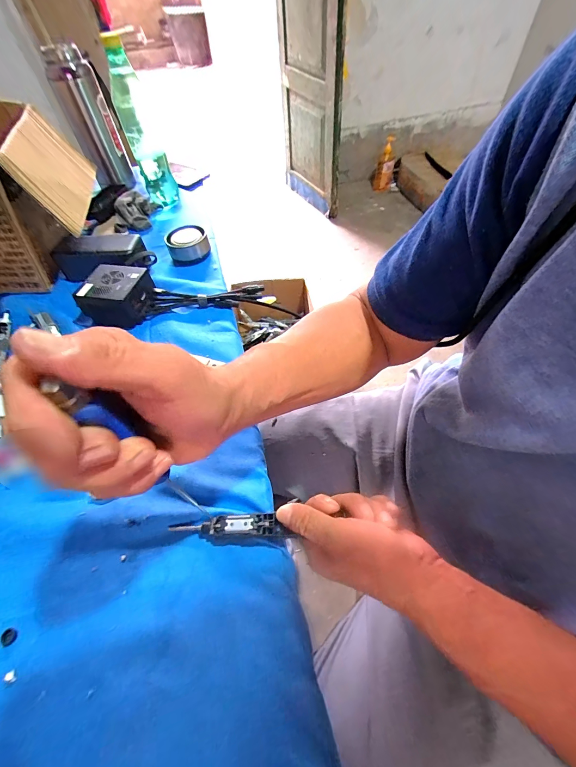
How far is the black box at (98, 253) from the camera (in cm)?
49.9
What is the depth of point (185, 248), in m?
0.513
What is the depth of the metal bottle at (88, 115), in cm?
63.5
